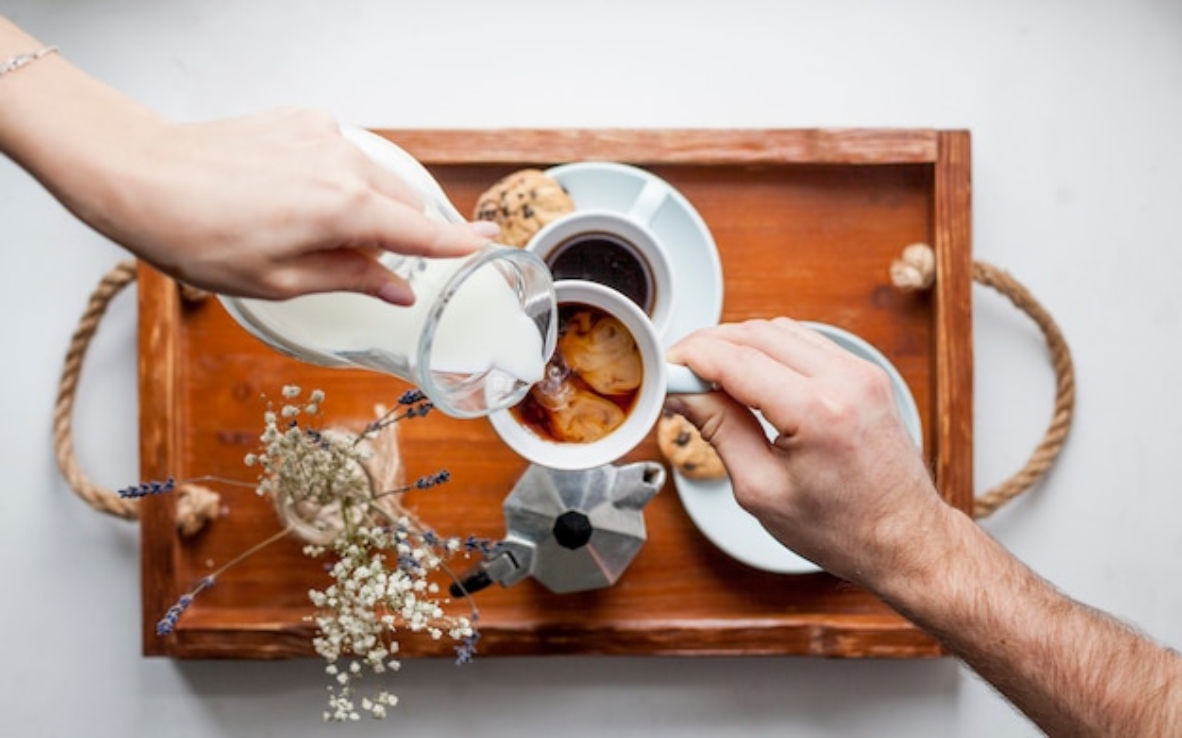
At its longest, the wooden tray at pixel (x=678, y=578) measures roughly 0.528 m.
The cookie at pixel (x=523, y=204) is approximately 0.054 m in width.
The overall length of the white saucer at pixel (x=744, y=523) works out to 0.150 m.
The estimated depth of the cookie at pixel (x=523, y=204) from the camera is 0.897 m.
